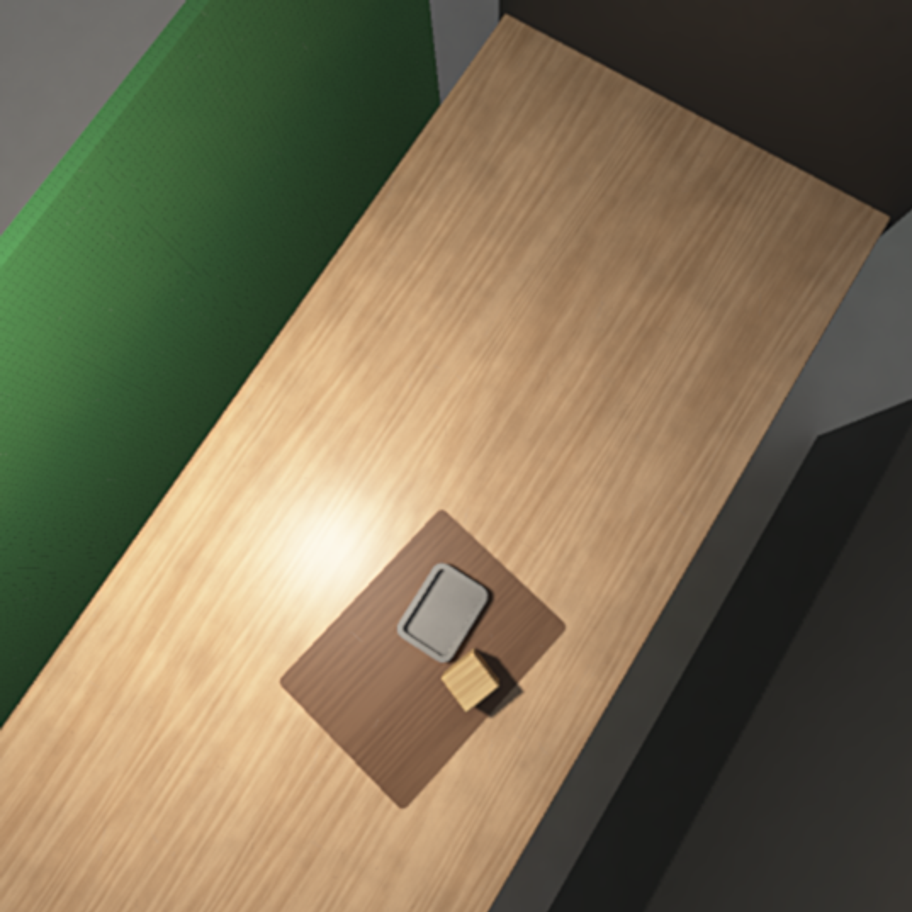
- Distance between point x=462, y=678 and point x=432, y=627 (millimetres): 75
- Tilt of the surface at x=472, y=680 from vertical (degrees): 90
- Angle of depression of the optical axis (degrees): 79
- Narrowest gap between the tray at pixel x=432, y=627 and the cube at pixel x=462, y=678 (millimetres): 8
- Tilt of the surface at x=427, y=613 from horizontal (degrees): 1
